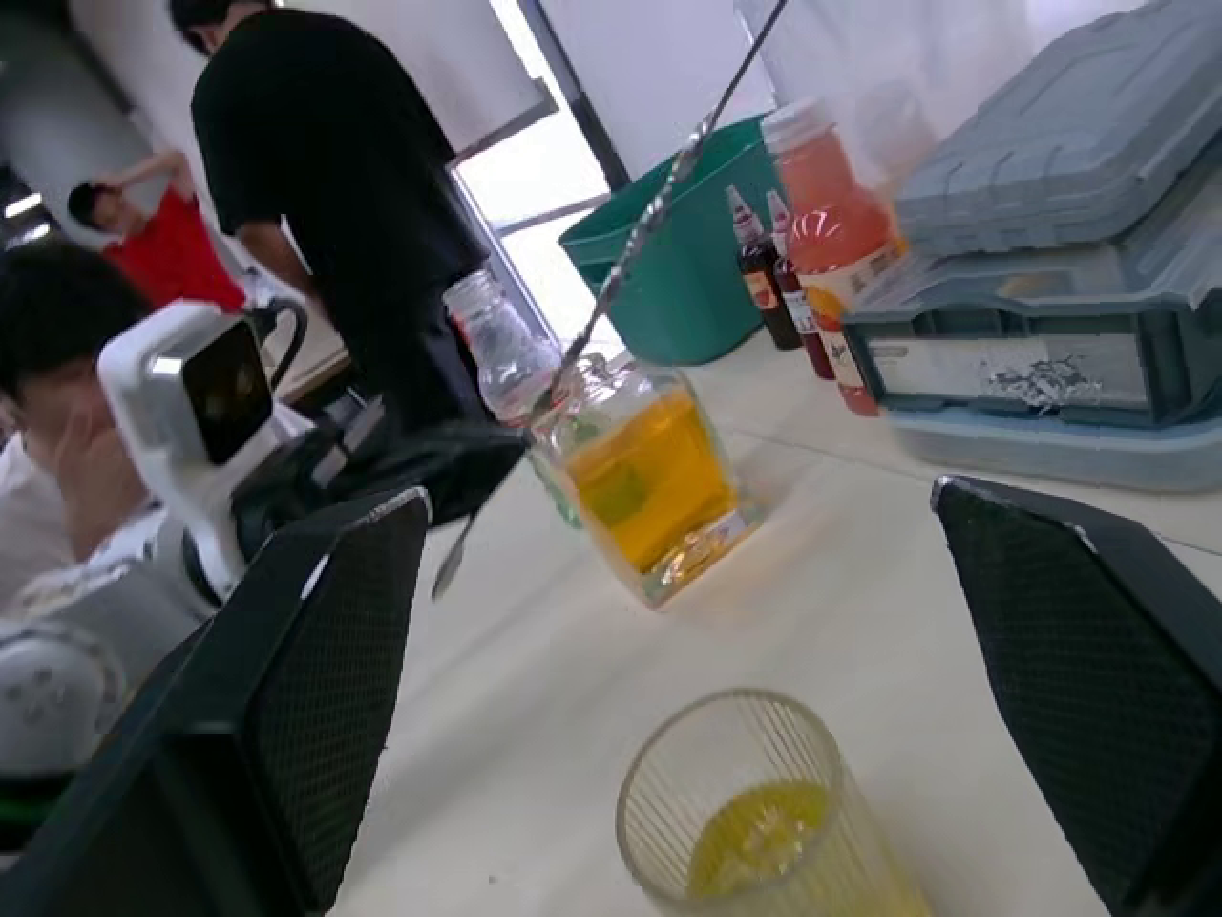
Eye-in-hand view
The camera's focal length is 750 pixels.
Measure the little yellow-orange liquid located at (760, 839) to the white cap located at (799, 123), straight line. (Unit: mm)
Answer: 370 millimetres
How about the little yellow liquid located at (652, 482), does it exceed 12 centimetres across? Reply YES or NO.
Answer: NO
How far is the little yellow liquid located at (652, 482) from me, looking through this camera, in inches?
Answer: 16.3 inches
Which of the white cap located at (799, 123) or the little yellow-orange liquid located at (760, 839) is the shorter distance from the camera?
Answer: the little yellow-orange liquid
